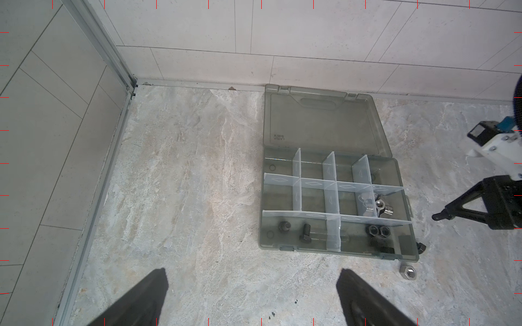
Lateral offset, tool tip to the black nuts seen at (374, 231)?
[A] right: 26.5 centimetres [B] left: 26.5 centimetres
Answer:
A
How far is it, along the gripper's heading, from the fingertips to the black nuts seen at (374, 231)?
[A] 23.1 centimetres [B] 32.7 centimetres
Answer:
A
